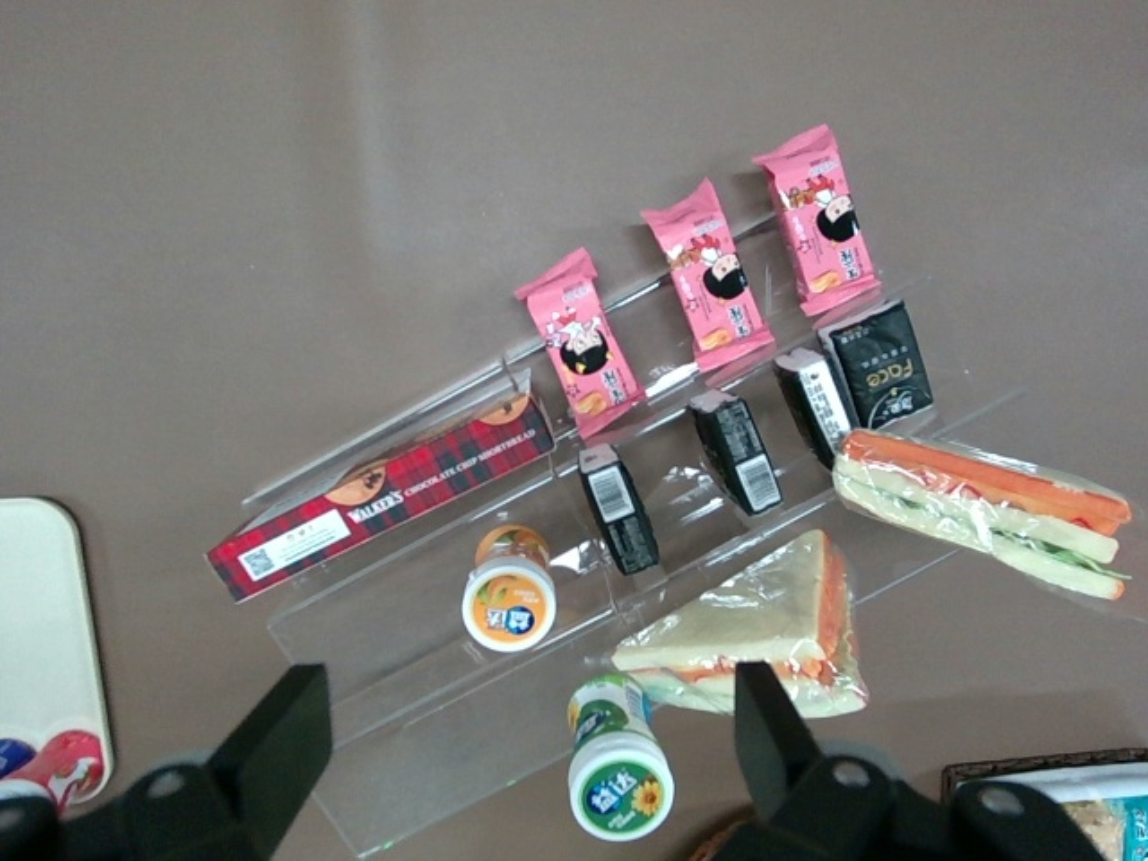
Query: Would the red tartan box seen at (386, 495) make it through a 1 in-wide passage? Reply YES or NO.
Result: NO.
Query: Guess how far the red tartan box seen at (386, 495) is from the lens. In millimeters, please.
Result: 449 mm.
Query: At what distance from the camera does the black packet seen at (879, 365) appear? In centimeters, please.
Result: 44.2 cm.
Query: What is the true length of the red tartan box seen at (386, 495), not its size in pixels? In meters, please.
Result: 0.237 m.
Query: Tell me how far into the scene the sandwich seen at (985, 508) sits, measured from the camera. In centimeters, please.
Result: 36.1 cm.
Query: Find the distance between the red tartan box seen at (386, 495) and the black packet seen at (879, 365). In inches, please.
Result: 13.0 in.
